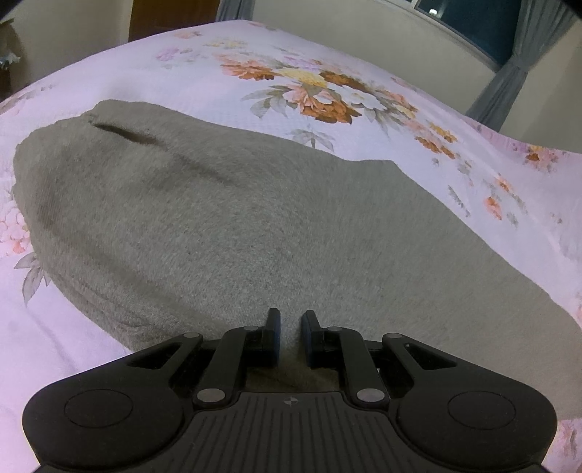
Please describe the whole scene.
A large piece of grey fabric lies spread out on a pale pink surface covered with a floral print. A black two-fingered gripper reaches in from the bottom edge. Pale walls and grey curtains can be seen in the background.
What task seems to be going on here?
The gripper seems to be handling or folding a piece of grey cloth laid on a bed.
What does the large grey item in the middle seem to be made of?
Soft woven or knit fabric
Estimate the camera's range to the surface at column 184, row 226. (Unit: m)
about 0.167 m
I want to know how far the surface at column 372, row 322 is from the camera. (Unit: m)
about 0.172 m
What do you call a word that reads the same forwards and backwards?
A palindrome
